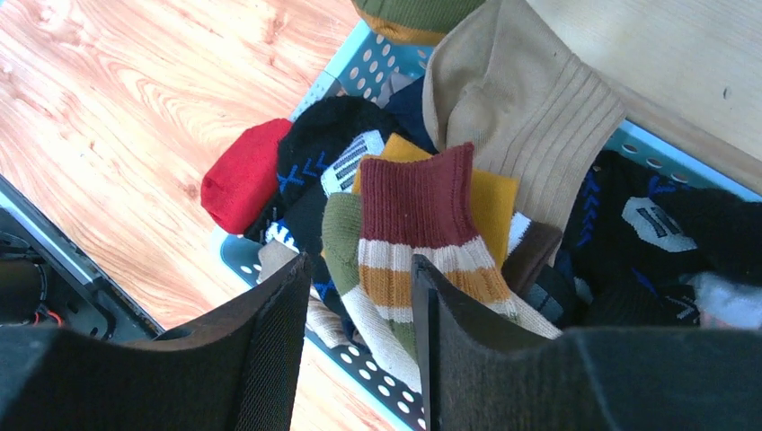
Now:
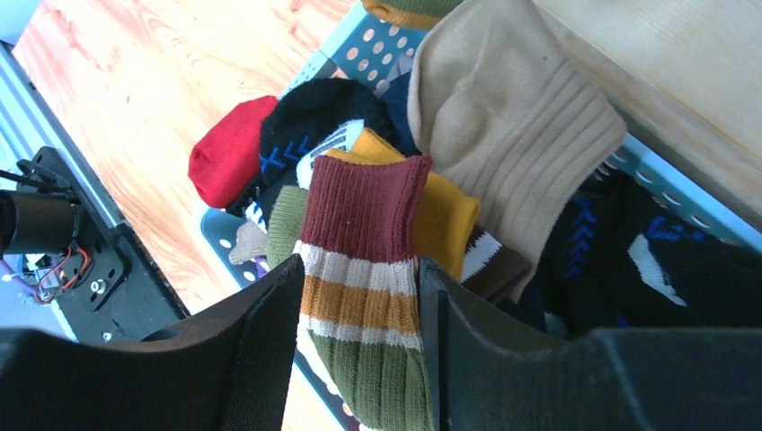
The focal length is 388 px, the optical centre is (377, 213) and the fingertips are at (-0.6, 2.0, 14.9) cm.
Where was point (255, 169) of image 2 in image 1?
[272, 190]
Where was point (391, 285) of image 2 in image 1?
[463, 264]
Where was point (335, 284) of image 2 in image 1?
[406, 272]
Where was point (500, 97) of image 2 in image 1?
[510, 94]
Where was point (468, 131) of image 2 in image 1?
[482, 127]
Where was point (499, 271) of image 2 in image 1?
[537, 241]
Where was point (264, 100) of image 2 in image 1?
[274, 122]
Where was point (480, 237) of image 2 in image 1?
[513, 216]
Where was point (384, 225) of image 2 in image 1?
[439, 212]
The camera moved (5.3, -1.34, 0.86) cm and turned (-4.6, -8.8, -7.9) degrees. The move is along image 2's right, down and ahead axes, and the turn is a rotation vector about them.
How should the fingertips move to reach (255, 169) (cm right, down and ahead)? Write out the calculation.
Match in image 1: (272, 190)
Lens distortion: small
With the camera's turn undone = (272, 190) rotated by (4.6, 8.8, 7.9) degrees = (339, 150)
Disparity in x = 339 - 255 = 84 px
Pixels from centre = 339 - 377 = -38 px
Depth = (focal length * move right - pixels from centre * move ahead) / disparity = (388 * 5.3 - (-38) * 0.86) / 84 = (2056.4 - (-32.68)) / 84 = 2089.08 / 84 = 24.9 cm
Right of the camera = (x - centre x) * depth / focal length = (255 - 377) * 24.9 / 388 = -7.8 cm
Down from the camera = (y - centre y) * depth / focal length = (169 - 213) * 24.9 / 388 = -2.8 cm
From the fingertips = (right, down, depth) - fingertips = (-7.8, -2.8, 24.9) - (-0.6, 2.0, 14.9) = (-7.2, -4.8, 10.0) cm
Between the fingers? no
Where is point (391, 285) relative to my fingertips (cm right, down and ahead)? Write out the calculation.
Match in image 1: (463, 264)
Lens distortion: small
With the camera's turn undone = (463, 264) rotated by (4.6, 8.8, 7.9) degrees = (521, 250)
Disparity in x = 521 - 391 = 130 px
Pixels from centre = 521 - 377 = 144 px
Depth = (focal length * move right - pixels from centre * move ahead) / disparity = (388 * 5.3 - 144 * 0.86) / 130 = (2056.4 - 123.84) / 130 = 1932.56 / 130 = 14.9 cm
Right of the camera = (x - centre x) * depth / focal length = (391 - 377) * 14.9 / 388 = 0.5 cm
Down from the camera = (y - centre y) * depth / focal length = (285 - 213) * 14.9 / 388 = 2.8 cm
From the fingertips = (right, down, depth) - fingertips = (0.5, 2.8, 14.9) - (-0.6, 2.0, 14.9) = (1.1, 0.8, 0.0) cm
Between the fingers? yes
